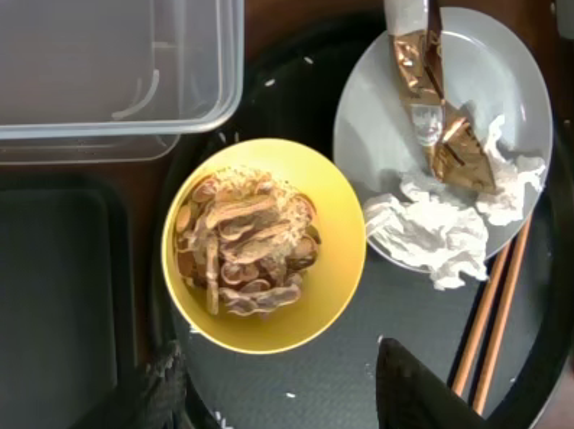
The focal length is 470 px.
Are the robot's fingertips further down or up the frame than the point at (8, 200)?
In the frame, the robot's fingertips appear further down.
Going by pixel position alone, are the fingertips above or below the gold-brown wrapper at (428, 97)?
The fingertips appear below the gold-brown wrapper at (428, 97) in the image.
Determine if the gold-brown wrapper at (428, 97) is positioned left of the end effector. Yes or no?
no
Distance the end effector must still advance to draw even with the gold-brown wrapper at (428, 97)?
Still 0.230 m.
